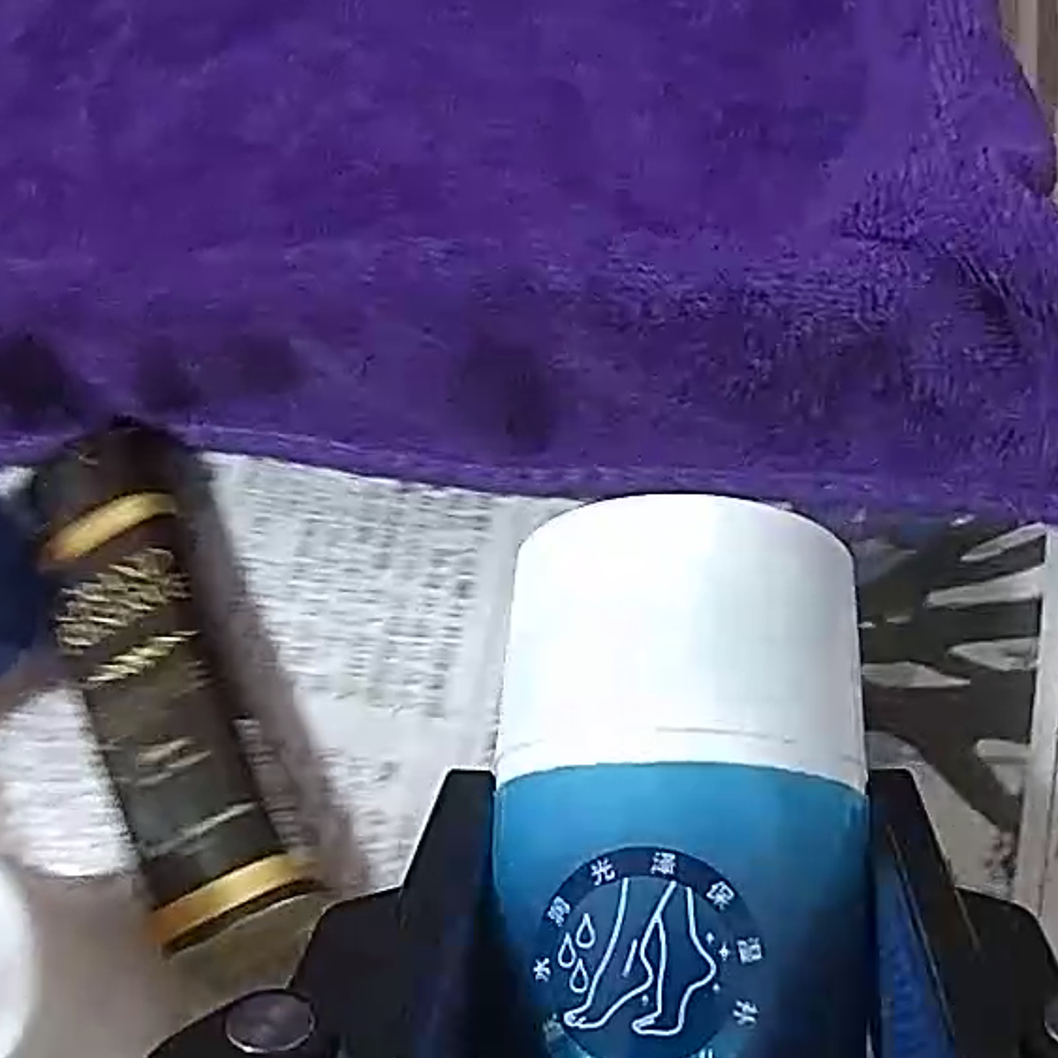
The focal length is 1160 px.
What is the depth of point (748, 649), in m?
0.100
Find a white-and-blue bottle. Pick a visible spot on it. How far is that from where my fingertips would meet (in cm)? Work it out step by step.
Where the fingertips would meet: at (687, 829), depth ≈ 12.9 cm
White-and-blue bottle: at (679, 940), depth ≈ 8.8 cm
Ahead = object depth − fingertip depth = 8.8 − 12.9 = -4.1 cm
Right of the fingertips ≈ -0.1 cm
Down from the fingertips ≈ -0.2 cm
Total distance = √(ahead² + right² + down²) = √((-4.1)² + (-0.1)² + (-0.2)²) = 4.1 cm
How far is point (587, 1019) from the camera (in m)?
0.086
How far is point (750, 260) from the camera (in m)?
0.120
